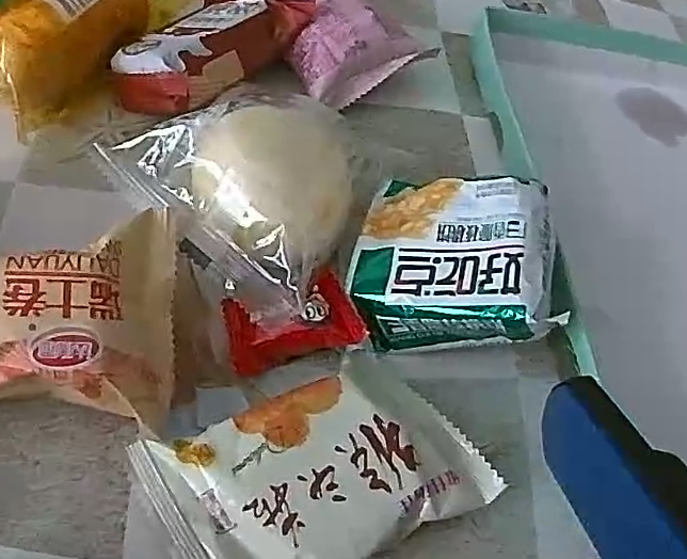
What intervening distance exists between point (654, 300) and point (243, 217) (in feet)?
0.558

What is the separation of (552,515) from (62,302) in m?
0.161

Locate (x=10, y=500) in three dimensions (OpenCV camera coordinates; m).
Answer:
(-0.093, 0.067, 0.165)

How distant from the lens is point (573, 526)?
195mm

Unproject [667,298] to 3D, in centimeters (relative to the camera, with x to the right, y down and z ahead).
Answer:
(13.5, 1.1, 25.1)

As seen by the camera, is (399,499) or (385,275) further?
(385,275)

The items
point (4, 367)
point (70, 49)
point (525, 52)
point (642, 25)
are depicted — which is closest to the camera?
point (4, 367)

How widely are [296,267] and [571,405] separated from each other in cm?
10.5

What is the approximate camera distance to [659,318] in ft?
0.802

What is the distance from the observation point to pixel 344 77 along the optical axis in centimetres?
26.8

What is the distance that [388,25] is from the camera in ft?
0.891

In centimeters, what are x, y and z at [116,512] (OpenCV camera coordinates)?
(-6.2, 6.8, 17.1)

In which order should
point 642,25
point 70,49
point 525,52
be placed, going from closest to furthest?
1. point 70,49
2. point 525,52
3. point 642,25

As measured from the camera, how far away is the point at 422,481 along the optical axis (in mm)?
176

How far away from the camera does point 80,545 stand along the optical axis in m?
0.163

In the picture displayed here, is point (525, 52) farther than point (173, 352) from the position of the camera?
Yes

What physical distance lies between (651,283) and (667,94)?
0.485ft

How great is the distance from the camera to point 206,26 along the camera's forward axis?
0.807 feet

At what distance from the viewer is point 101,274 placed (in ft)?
0.545

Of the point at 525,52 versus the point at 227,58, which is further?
the point at 525,52

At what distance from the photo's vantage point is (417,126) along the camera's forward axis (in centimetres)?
28.4

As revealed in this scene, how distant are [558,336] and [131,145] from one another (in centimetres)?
16.4

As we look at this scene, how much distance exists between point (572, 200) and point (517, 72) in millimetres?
86
